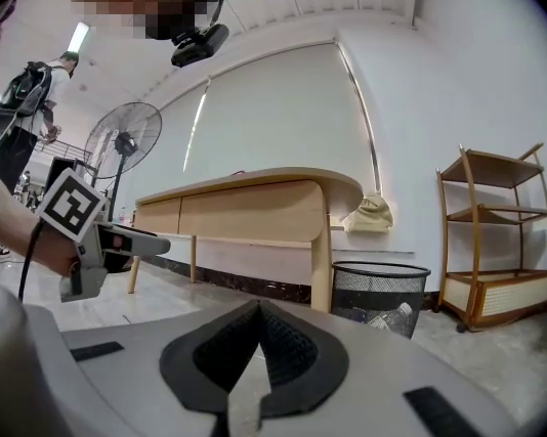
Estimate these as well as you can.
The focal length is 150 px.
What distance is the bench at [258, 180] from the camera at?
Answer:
Approx. 30.3 centimeters
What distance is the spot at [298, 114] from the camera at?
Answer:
Approx. 116.6 centimeters
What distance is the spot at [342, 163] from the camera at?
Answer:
Approx. 100.0 centimeters
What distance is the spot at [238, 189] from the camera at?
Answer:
Approx. 33.9 centimeters
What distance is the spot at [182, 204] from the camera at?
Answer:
Approx. 41.4 centimeters
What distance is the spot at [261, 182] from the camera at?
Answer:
Approx. 30.8 centimeters
